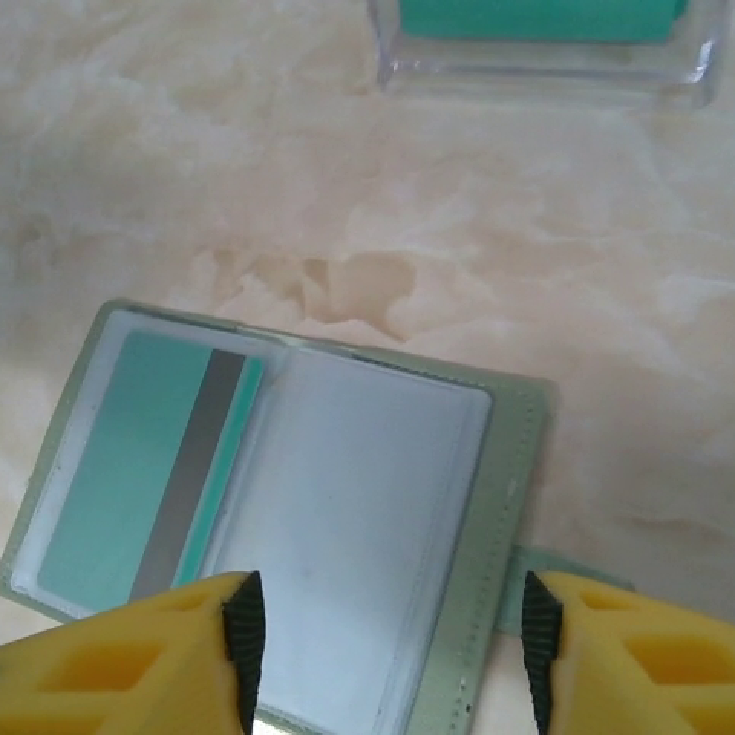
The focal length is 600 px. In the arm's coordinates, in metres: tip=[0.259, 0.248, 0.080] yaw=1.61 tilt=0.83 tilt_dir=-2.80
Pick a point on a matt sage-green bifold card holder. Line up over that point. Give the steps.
Matt sage-green bifold card holder: at (518, 475)
Spot straight below the gripper: (471, 592)
Gap right in the image ≈ 0.014 m
Gap up in the image ≈ 0.028 m
Image right, in the arm's axes = (cos(yaw), sin(yaw)) = (cos(1.61), sin(1.61)) = (-0.039, 0.999)
Image up, in the arm's axes = (-sin(yaw), cos(yaw)) = (-0.999, -0.039)
Move = gap right × image right + gap up × image up = 0.014 × (-0.039, 0.999) + 0.028 × (-0.999, -0.039) = (-0.029, 0.013) m
Target = tip + move = (0.259, 0.248) + (-0.029, 0.013) = (0.230, 0.261) m
Length of the move = √((-0.029)² + 0.013²) = 0.032 m
Lined up already (within 0.02 m)? 0.032 ≥ 0.02, so no
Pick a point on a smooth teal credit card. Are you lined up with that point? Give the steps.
Smooth teal credit card: at (130, 461)
Spot straight below the gripper: (471, 592)
Gap right in the image ≈ -0.104 m
Gap up in the image ≈ 0.038 m
Image right, in the arm's axes = (cos(yaw), sin(yaw)) = (cos(1.61), sin(1.61)) = (-0.039, 0.999)
Image up, in the arm's axes = (-sin(yaw), cos(yaw)) = (-0.999, -0.039)
Move = gap right × image right + gap up × image up = -0.104 × (-0.039, 0.999) + 0.038 × (-0.999, -0.039) = (-0.034, -0.105) m
Target = tip + move = (0.259, 0.248) + (-0.034, -0.105) = (0.225, 0.143) m
Length of the move = √((-0.034)² + (-0.105)²) = 0.110 m
Lined up (within 0.02 m)? 0.110 ≥ 0.02, so no
